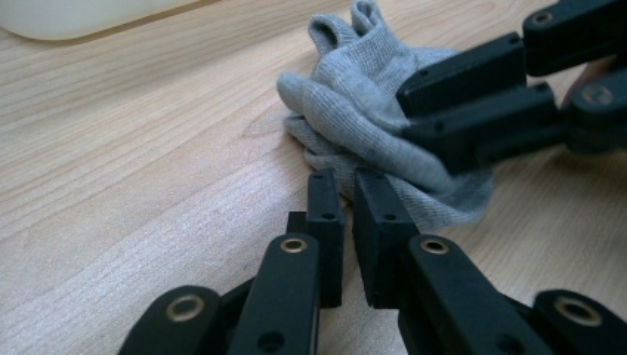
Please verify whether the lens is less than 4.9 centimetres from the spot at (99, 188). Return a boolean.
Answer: false
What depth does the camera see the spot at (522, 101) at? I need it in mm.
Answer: 89 millimetres
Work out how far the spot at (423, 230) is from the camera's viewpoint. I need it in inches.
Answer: 3.9 inches
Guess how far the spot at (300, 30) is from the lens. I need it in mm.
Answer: 170 millimetres
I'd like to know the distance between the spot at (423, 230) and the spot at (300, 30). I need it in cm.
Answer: 12.5 centimetres
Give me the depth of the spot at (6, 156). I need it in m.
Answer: 0.109 metres
